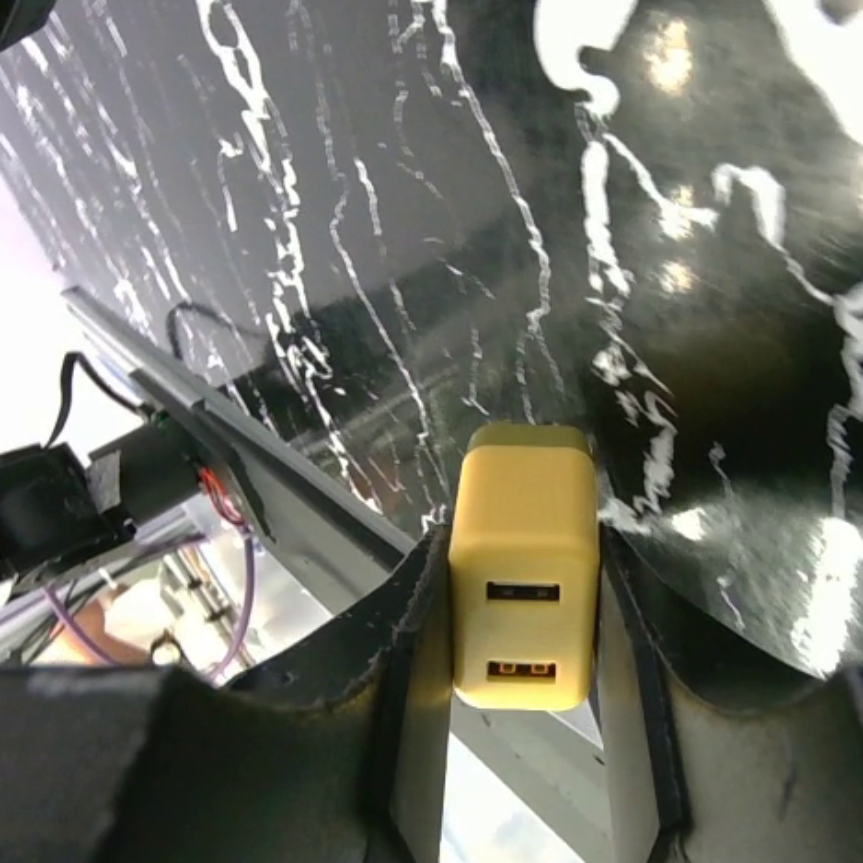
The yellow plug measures 25 mm across.
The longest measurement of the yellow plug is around 53 mm.
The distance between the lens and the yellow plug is 120 mm.
